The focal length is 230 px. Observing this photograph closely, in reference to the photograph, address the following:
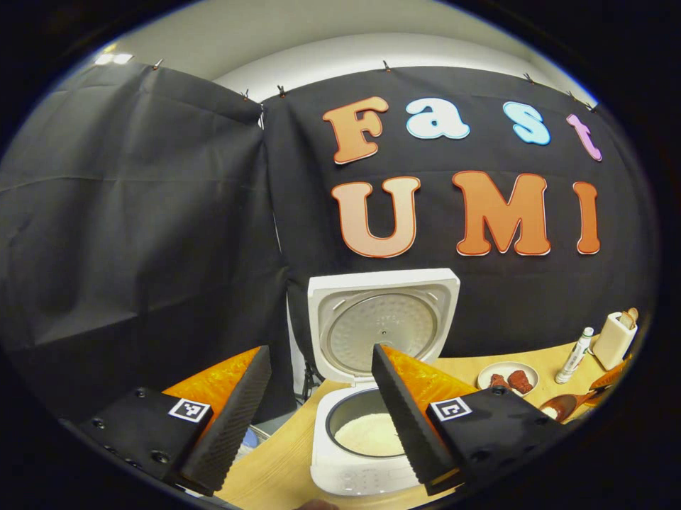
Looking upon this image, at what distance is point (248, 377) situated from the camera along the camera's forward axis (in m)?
0.096

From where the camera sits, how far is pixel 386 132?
0.753 metres

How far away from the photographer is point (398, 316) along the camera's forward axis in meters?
0.350

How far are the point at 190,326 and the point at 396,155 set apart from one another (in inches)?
37.93

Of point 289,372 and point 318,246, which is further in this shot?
point 289,372

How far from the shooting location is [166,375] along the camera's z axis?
0.426 metres

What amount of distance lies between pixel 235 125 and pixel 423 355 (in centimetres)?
120.1

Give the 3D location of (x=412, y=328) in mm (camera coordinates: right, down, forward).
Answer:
(126, 141, 357)

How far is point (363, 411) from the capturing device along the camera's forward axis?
1.225 ft

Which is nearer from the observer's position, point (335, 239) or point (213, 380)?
point (213, 380)

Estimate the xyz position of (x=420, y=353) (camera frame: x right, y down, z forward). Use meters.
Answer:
(0.156, 0.209, 0.376)

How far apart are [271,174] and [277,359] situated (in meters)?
1.050

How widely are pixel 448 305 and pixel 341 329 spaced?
0.599 ft

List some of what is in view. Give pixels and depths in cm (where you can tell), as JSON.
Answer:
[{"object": "rice cooker", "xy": [374, 398], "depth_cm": 37.5}, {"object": "bottle", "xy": [575, 354]}, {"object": "wooden spoon", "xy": [563, 405]}]

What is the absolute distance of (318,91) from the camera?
0.855 metres

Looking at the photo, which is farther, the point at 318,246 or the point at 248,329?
the point at 318,246

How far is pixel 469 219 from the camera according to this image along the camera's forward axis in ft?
2.179

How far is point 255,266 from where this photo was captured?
0.874 m
